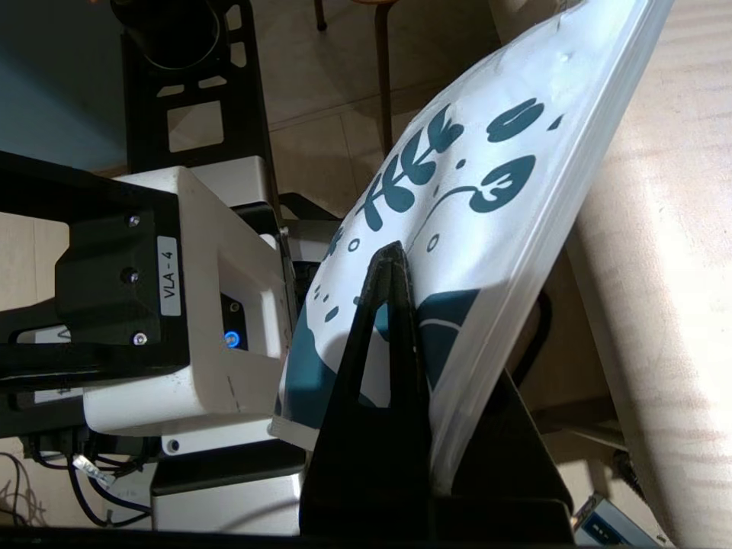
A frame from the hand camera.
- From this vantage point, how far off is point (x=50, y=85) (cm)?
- 96.3 centimeters
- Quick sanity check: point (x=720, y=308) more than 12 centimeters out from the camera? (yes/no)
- Yes
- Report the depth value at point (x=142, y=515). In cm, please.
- 51.3 centimeters
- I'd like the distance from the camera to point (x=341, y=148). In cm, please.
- 122.4 centimeters
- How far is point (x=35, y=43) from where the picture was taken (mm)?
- 867 millimeters
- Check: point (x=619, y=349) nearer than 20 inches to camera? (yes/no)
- Yes
